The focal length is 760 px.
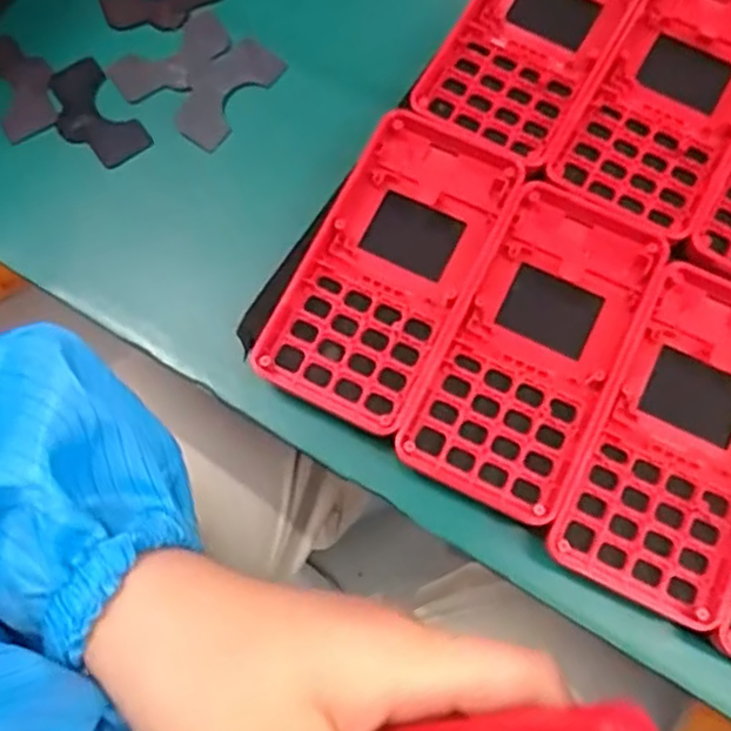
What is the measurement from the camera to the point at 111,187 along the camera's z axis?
344 millimetres

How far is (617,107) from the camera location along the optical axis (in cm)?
32.0

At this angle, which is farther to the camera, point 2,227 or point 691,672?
point 2,227

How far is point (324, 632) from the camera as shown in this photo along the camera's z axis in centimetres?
20.1

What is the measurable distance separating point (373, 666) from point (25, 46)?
12.28 inches

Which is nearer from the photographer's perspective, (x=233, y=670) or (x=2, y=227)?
(x=233, y=670)

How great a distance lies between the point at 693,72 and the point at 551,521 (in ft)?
0.70

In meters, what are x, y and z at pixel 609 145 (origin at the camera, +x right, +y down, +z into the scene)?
(0.102, -0.092, 0.317)

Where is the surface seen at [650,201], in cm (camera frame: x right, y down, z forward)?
(11.6, -6.7, 31.0)

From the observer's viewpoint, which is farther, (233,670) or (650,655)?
(650,655)

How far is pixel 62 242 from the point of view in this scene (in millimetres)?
356

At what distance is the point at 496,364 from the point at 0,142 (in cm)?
23.8

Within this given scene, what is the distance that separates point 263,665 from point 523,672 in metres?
0.07

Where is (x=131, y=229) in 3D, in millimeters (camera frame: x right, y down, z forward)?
(-111, -64, 359)

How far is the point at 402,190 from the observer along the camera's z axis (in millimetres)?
318

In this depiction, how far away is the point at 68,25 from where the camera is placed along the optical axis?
351 mm

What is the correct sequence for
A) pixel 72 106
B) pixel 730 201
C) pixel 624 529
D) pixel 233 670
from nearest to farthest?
1. pixel 233 670
2. pixel 624 529
3. pixel 730 201
4. pixel 72 106

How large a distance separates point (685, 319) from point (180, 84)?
240 mm

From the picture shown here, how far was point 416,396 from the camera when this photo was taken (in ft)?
0.93

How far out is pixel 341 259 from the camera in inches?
12.06

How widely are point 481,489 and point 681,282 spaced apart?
0.11 m

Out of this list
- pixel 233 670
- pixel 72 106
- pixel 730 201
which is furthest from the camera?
pixel 72 106

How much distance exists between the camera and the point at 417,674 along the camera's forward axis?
0.20 m
